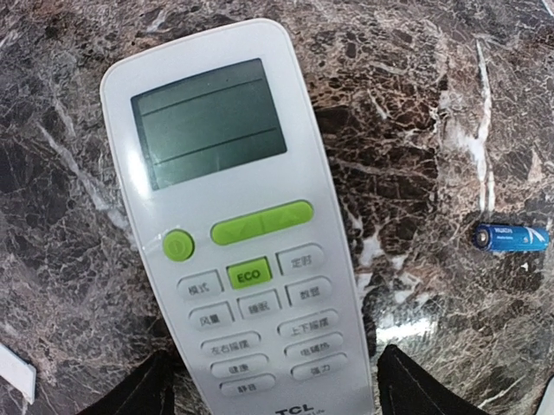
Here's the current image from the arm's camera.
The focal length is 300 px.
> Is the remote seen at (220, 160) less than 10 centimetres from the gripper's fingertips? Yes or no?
yes
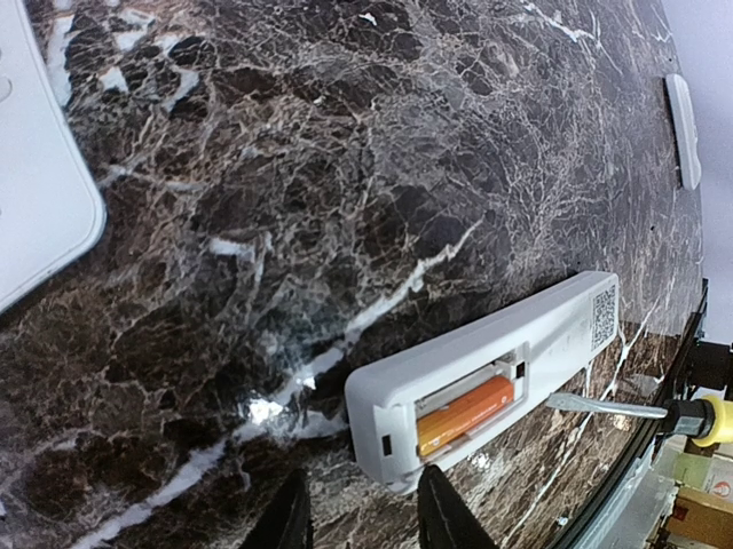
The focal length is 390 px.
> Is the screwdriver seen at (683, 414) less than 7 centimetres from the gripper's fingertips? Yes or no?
no
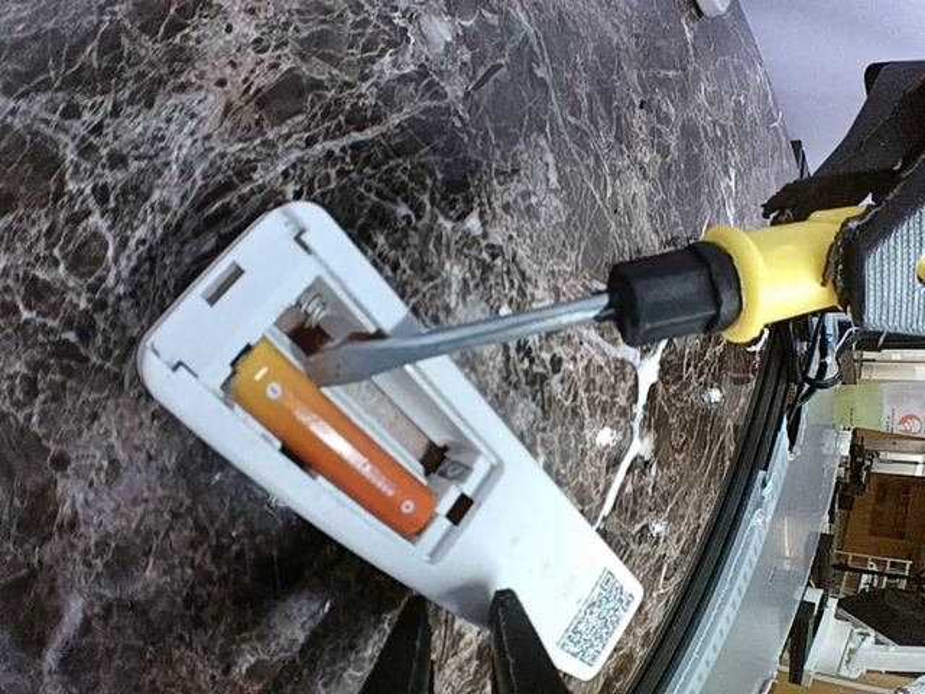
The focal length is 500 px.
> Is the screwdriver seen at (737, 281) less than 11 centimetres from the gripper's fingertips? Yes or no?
yes
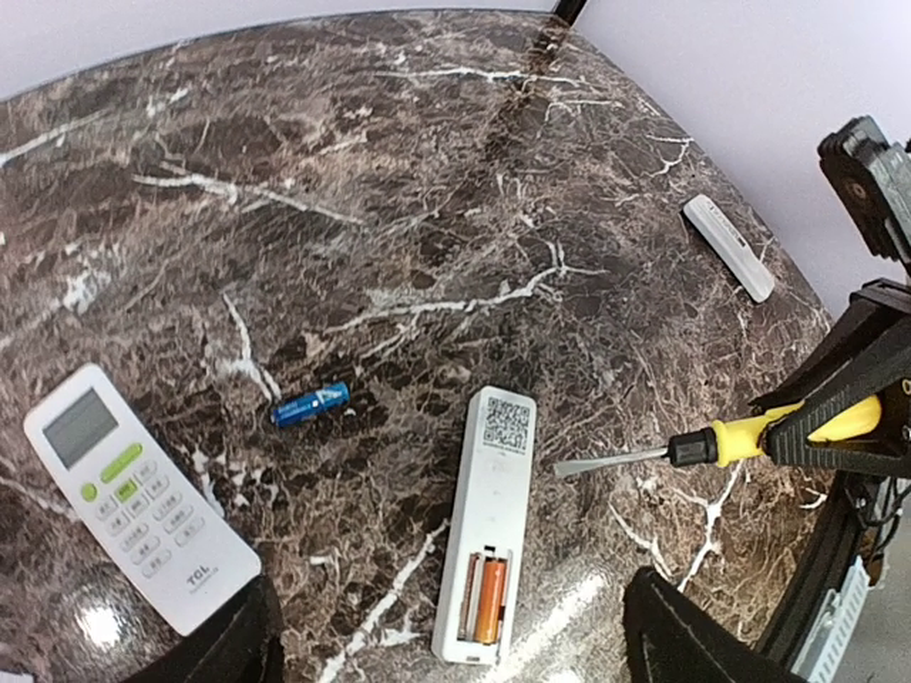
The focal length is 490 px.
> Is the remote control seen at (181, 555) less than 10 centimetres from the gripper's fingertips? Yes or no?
no
